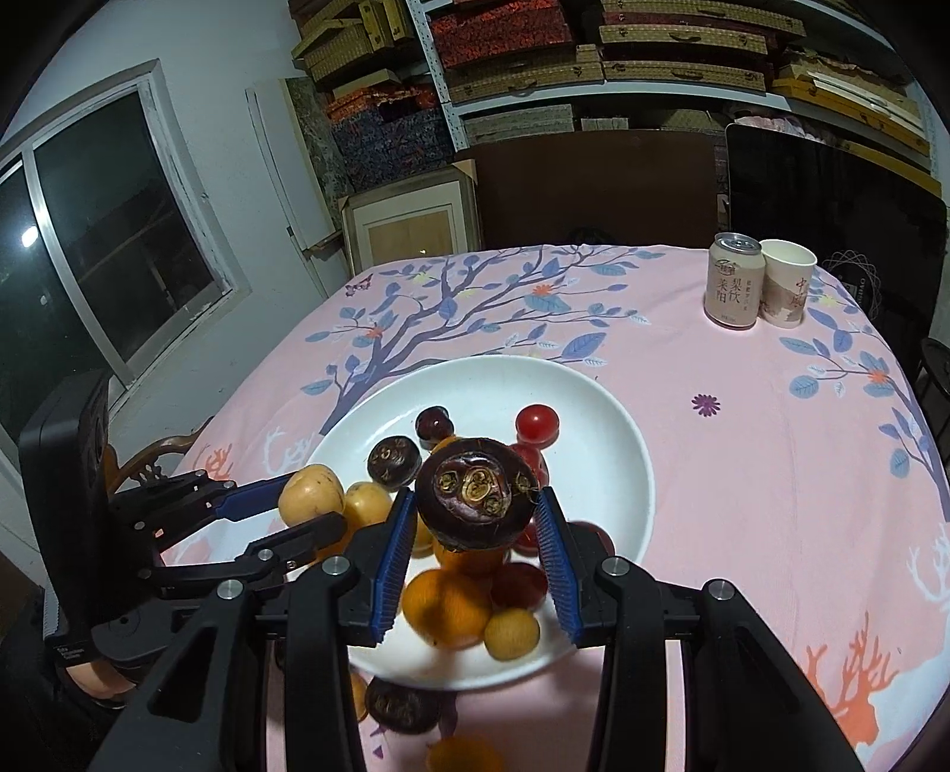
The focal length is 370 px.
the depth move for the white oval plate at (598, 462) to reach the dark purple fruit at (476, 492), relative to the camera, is closer
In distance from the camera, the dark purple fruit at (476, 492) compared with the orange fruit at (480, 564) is closer.
